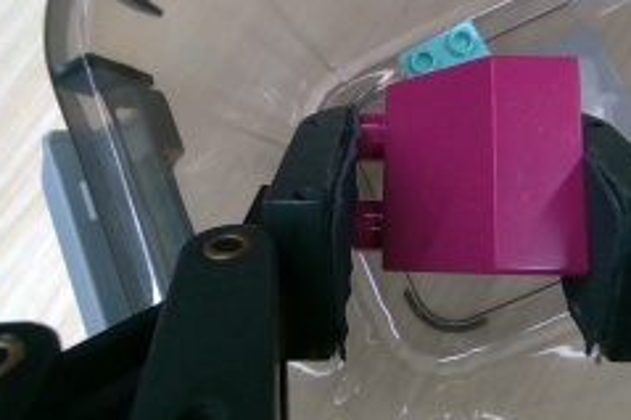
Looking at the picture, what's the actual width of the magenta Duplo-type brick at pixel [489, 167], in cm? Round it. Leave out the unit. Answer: 3
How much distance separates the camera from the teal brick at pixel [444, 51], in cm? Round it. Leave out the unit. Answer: 22
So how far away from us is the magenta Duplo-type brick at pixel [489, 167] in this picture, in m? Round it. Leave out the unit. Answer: 0.09
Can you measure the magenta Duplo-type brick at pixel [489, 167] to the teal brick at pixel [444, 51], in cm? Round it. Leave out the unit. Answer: 13
